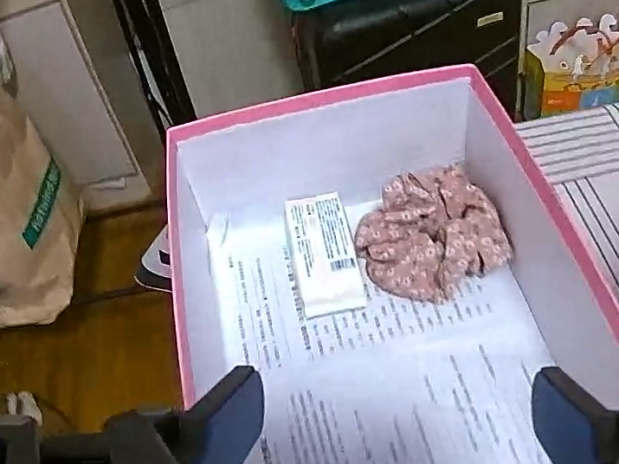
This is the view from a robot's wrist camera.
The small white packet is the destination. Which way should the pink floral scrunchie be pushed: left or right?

left

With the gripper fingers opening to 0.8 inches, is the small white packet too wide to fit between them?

Yes

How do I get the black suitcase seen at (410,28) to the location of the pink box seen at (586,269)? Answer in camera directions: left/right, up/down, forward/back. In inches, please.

right by 2.7, down by 12.4, back by 24.0

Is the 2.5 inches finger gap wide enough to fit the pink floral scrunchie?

No

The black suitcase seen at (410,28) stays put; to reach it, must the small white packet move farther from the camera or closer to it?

farther

